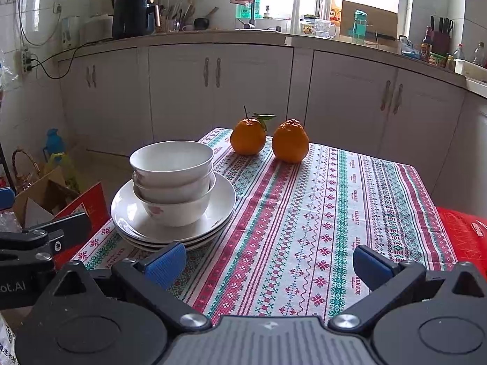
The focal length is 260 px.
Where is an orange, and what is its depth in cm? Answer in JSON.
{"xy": [289, 143], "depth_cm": 53.6}
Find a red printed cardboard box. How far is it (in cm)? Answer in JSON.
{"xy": [481, 242], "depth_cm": 39.0}
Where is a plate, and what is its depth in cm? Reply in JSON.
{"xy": [128, 214], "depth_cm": 33.7}
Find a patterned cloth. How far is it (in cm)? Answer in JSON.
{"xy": [282, 258], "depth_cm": 33.7}
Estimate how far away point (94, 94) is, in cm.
129.1
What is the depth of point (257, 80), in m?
1.12
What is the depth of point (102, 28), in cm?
112.0
